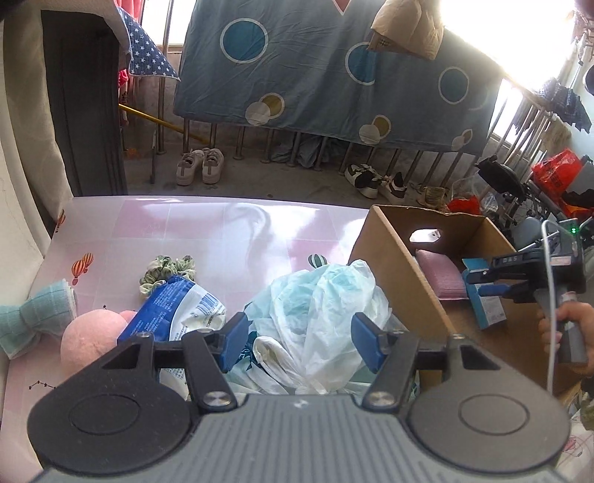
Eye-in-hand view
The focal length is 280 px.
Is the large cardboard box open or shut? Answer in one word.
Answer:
Open
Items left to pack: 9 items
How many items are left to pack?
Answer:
There are 9 items left to pack.
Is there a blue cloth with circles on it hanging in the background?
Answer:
Yes, a blue cloth with circles on it is hanging in the background.
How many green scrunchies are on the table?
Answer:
There is one green scrunchie on the table.
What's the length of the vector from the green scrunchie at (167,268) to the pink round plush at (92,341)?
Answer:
146 mm.
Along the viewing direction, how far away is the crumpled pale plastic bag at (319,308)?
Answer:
259 mm.
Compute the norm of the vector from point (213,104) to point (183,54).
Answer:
301 mm.
